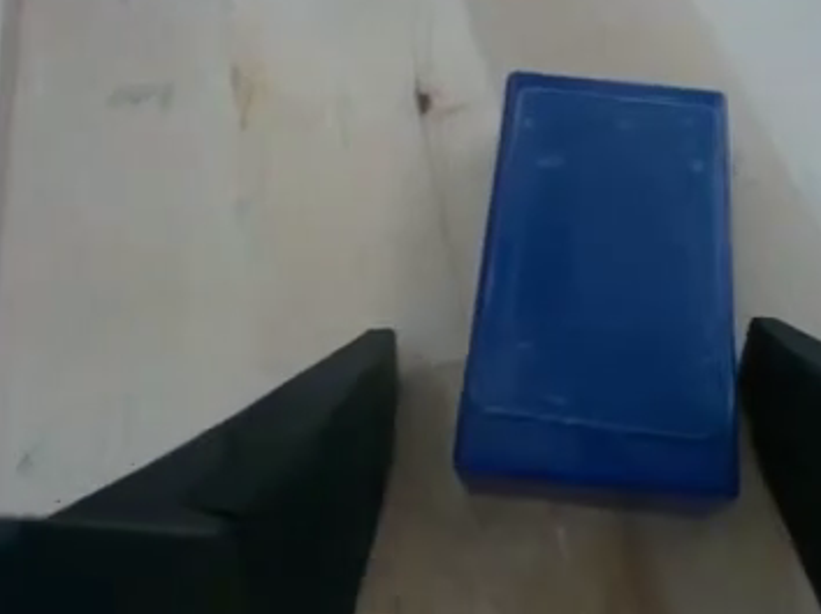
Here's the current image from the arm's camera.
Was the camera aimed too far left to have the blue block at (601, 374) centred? Yes
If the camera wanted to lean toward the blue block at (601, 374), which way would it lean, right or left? Right
